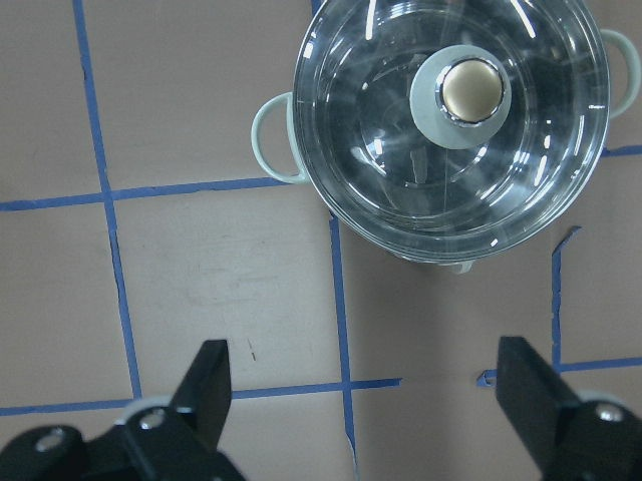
The surface at (140, 228) farther than the surface at (360, 130) by?
11.5cm
Checking: how far is the surface at (489, 246) from my camera right now?
36.0cm
How distant is the surface at (545, 337) from the surface at (489, 246)?
21.0cm
Guess how far the surface at (510, 426) is from the lens.
51.4cm
Now find how far the surface at (140, 228) is from the surface at (360, 130).
26.4cm
